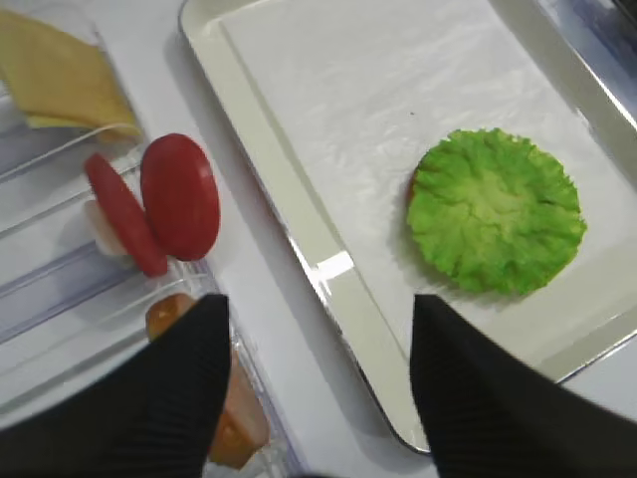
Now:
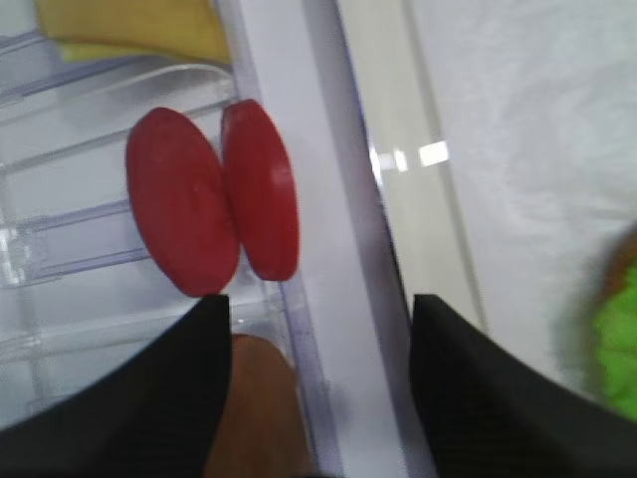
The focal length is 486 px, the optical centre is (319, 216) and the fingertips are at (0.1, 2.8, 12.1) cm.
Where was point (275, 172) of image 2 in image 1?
[201, 169]
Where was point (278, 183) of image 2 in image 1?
[203, 177]
